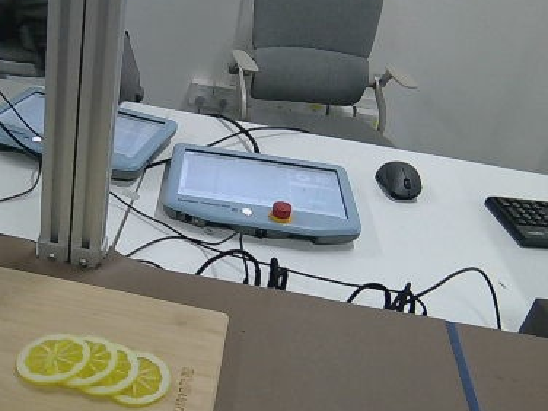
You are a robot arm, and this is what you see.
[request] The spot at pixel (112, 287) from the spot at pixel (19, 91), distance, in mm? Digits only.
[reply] 793
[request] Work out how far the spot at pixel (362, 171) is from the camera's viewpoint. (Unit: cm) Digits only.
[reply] 127.1
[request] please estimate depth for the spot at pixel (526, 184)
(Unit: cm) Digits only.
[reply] 136.3
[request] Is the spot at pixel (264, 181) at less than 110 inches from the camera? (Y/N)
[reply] Y
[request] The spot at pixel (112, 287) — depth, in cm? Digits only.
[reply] 64.7
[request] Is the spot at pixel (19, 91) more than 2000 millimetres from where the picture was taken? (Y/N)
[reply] N
